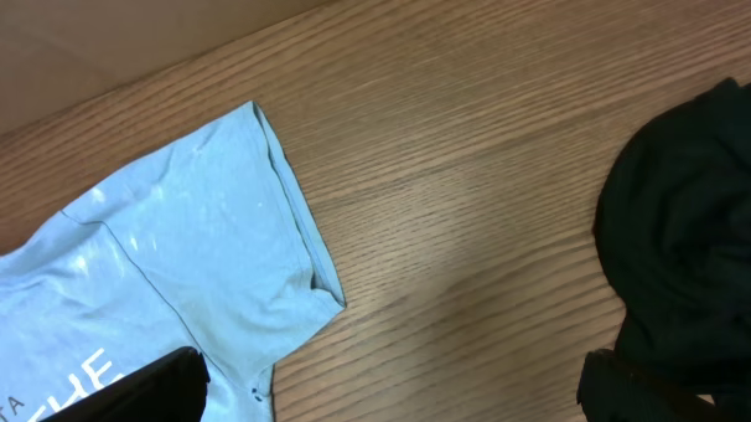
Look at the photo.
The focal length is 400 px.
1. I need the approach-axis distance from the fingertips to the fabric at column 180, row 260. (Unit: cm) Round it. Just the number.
21
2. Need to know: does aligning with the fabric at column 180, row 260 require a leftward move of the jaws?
yes
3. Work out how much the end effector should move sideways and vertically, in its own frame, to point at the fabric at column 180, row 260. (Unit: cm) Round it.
18 left, 9 down
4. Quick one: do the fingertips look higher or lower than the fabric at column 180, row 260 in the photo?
lower
